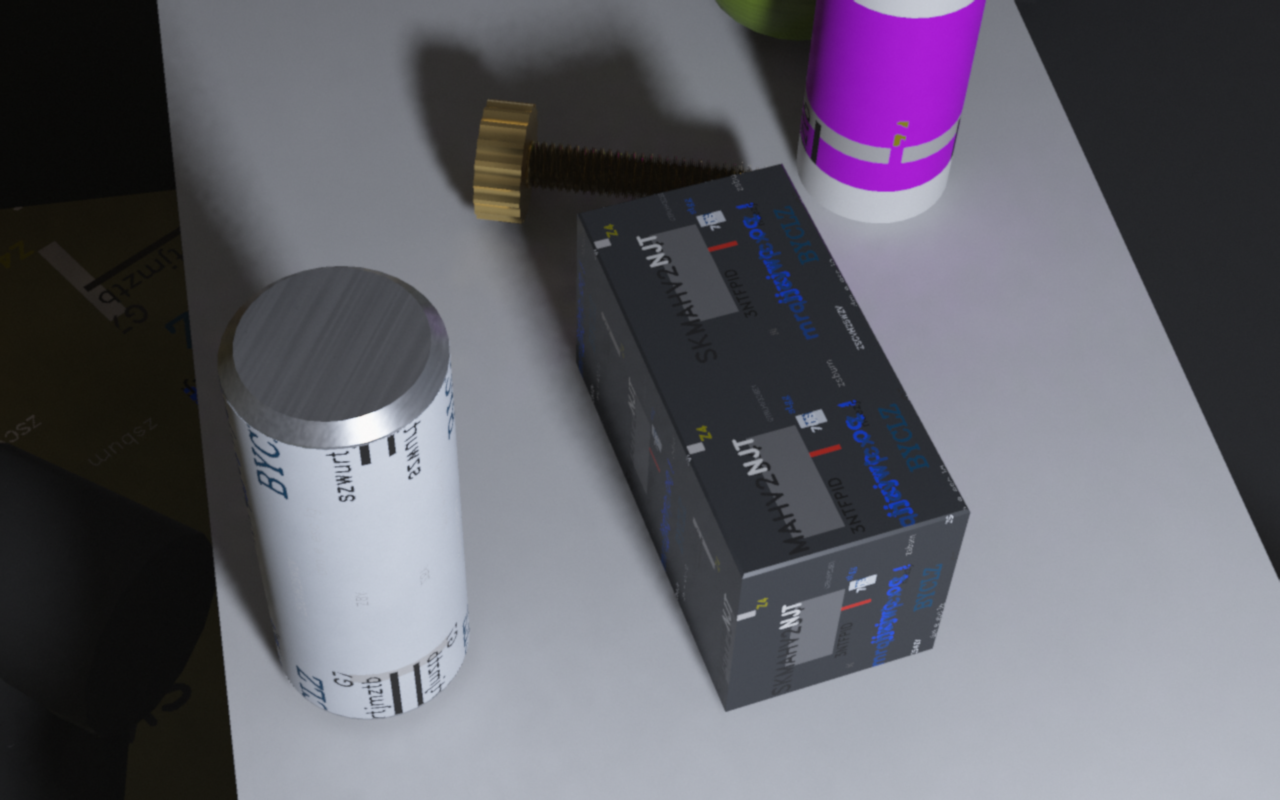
depth at the bolt at [561, 168] (inches): 26.1
far object the can at [351, 485] vs the spot at pixel [1019, 156]: spot at pixel [1019, 156]
distance from camera to the spot at pixel [171, 263] (inches): 52.4
nearer of the spot at pixel [155, 111] and the box at [763, 436]: box at [763, 436]
lens-to-spot at pixel [671, 405] distance (inches): 21.6
depth to the spot at pixel [191, 22] (inches): 28.8
